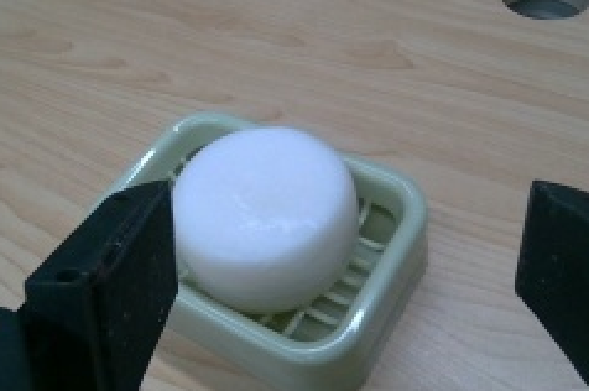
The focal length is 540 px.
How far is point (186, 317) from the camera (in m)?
0.19
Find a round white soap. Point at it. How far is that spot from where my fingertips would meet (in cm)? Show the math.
Where the fingertips would meet: at (346, 229), depth ≈ 11.2 cm
Round white soap: at (266, 209), depth ≈ 17.7 cm
Forward = object depth - fingertip depth = 17.7 - 11.2 = 6.5 cm
Right of the fingertips ≈ -2.1 cm
Down from the fingertips ≈ -0.3 cm
Distance = √(forward² + right² + down²) = √(6.5² + (-2.1)² + (-0.3)²) = 6.8 cm
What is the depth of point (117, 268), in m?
0.07
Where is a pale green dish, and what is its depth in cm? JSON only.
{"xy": [310, 347], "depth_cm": 16.6}
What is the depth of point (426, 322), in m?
0.20
